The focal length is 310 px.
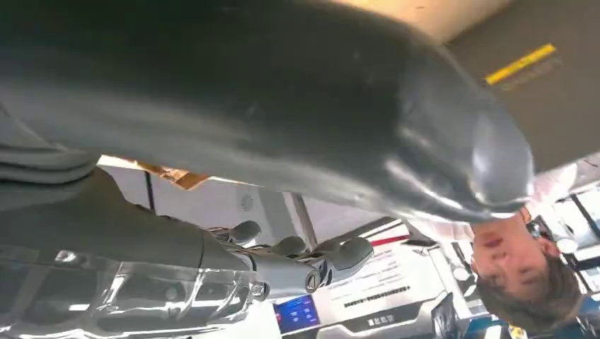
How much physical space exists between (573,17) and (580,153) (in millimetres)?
193

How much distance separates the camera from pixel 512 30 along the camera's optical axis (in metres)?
0.419

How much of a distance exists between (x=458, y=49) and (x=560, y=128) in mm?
196

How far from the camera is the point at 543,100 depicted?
35.4cm

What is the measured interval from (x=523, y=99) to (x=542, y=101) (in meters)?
0.019

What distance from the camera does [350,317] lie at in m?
4.518

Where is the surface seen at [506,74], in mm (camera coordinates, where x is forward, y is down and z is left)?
(396, -127, -268)

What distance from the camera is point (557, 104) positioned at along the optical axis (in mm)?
342

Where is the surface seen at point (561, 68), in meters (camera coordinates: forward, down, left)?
(0.357, -0.121, -0.307)

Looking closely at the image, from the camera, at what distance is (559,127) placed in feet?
1.087

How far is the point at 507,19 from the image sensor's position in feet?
1.418

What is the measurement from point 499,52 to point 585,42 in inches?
3.42

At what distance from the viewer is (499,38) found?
427 mm

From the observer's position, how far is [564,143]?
322mm

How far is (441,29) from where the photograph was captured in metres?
0.463

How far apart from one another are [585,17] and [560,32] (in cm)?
2.7

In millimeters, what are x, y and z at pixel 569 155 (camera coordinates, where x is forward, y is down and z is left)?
(314, -17, -278)
